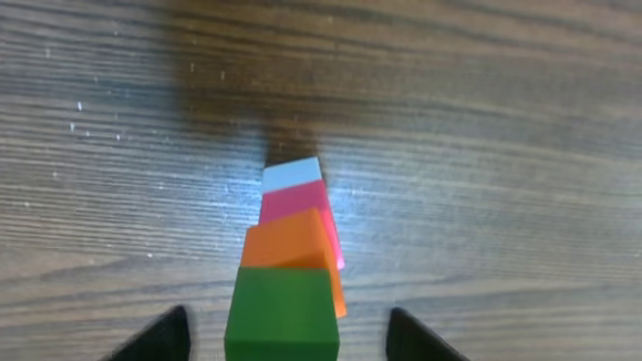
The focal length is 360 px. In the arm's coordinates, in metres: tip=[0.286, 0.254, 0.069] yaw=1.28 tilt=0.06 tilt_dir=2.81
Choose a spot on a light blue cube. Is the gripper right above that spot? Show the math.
Light blue cube: at (291, 175)
Where the gripper would land: (288, 314)
Gap right in the image ≈ 0.001 m
Gap up in the image ≈ 0.015 m
Image right, in the arm's axes = (cos(yaw), sin(yaw)) = (cos(1.28), sin(1.28)) = (0.287, 0.958)
Image up, in the arm's axes = (-sin(yaw), cos(yaw)) = (-0.958, 0.287)
Move = gap right · image right + gap up · image up = 0.001 · (0.287, 0.958) + 0.015 · (-0.958, 0.287) = (-0.014, 0.005) m
New position = tip + move = (0.286, 0.254) + (-0.014, 0.005) = (0.272, 0.259) m
Length of the move = √((-0.014)² + 0.005²) = 0.015 m
Lined up (within 0.02 m)? 0.015 < 0.02, so yes
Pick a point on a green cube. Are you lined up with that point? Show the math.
Green cube: at (280, 326)
Where the gripper would land: (288, 314)
Gap right in the image ≈ -0.002 m
Gap up in the image ≈ 0.011 m, after correcting for the viewing angle (in raw pixels, the point is below the landing spot)
Image right, in the arm's axes = (cos(yaw), sin(yaw)) = (cos(1.28), sin(1.28)) = (0.287, 0.958)
Image up, in the arm's axes = (-sin(yaw), cos(yaw)) = (-0.958, 0.287)
Move = gap right · image right + gap up · image up = -0.002 · (0.287, 0.958) + 0.011 · (-0.958, 0.287) = (-0.011, 0.001) m
New position = tip + move = (0.286, 0.254) + (-0.011, 0.001) = (0.275, 0.255) m
Length of the move = √((-0.011)² + 0.001²) = 0.011 m
Lined up (within 0.02 m)? 0.011 < 0.02, so yes
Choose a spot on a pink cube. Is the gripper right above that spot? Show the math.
Pink cube: at (294, 202)
Where the gripper would land: (288, 314)
Gap right in the image ≈ 0.001 m
Gap up in the image ≈ 0.013 m
Image right, in the arm's axes = (cos(yaw), sin(yaw)) = (cos(1.28), sin(1.28)) = (0.287, 0.958)
Image up, in the arm's axes = (-sin(yaw), cos(yaw)) = (-0.958, 0.287)
Move = gap right · image right + gap up · image up = 0.001 · (0.287, 0.958) + 0.013 · (-0.958, 0.287) = (-0.012, 0.005) m
New position = tip + move = (0.286, 0.254) + (-0.012, 0.005) = (0.274, 0.259) m
Length of the move = √((-0.012)² + 0.005²) = 0.013 m
Lined up (within 0.02 m)? 0.013 < 0.02, so yes
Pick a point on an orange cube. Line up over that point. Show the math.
Orange cube: at (287, 246)
Where the gripper would land: (288, 314)
Gap right in the image ≈ -0.001 m
Gap up in the image ≈ 0.012 m
Image right, in the arm's axes = (cos(yaw), sin(yaw)) = (cos(1.28), sin(1.28)) = (0.287, 0.958)
Image up, in the arm's axes = (-sin(yaw), cos(yaw)) = (-0.958, 0.287)
Move = gap right · image right + gap up · image up = -0.001 · (0.287, 0.958) + 0.012 · (-0.958, 0.287) = (-0.012, 0.002) m
New position = tip + move = (0.286, 0.254) + (-0.012, 0.002) = (0.274, 0.256) m
Length of the move = √((-0.012)² + 0.002²) = 0.012 m
Lined up to begin with (within 0.02 m)? 0.012 < 0.02, so yes
